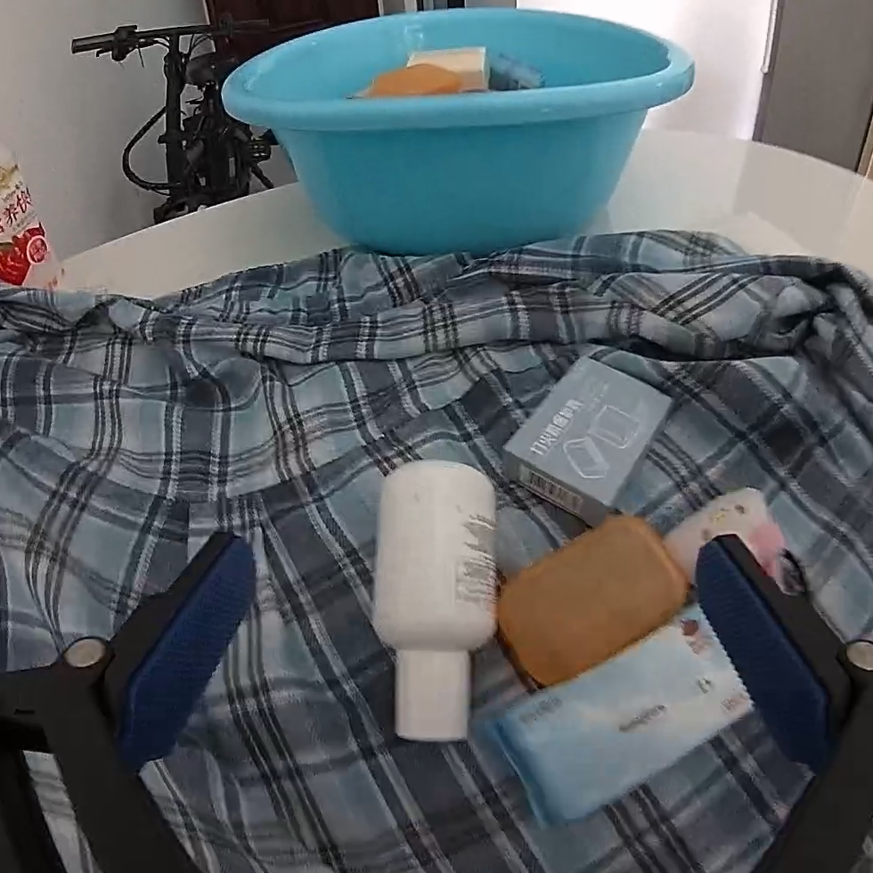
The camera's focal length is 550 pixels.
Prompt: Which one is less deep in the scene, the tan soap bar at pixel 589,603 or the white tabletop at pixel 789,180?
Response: tan soap bar

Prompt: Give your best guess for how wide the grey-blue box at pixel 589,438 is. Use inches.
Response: 1.8

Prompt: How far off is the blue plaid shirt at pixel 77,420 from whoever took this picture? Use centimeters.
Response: 21.8

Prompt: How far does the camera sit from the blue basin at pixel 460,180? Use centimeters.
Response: 25.8

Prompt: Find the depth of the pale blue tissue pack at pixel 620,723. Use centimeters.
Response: 13.3

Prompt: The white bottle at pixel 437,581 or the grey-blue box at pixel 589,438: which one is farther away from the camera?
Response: grey-blue box

